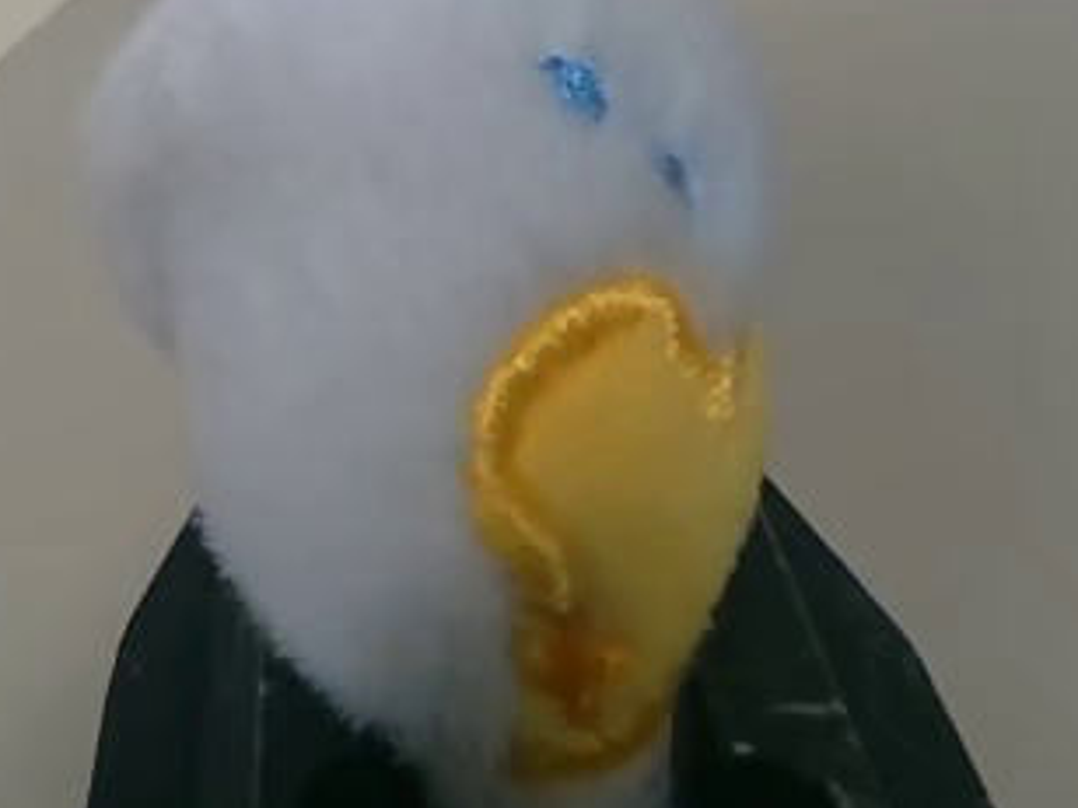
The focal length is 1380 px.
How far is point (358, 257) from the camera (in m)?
0.061
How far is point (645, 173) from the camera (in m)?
0.066
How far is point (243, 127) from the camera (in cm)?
6.5
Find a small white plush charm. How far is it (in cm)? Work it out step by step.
Location: (425, 134)
Edge pixels: (206, 522), (753, 335)
Apparent span = sqrt((753 - 206)^2 + (522 - 335)^2) = 578 px
Real span ≈ 2.8 cm
Depth = focal length * real span / apparent span = 1380 * 2.8 / 578 = 6.7 cm
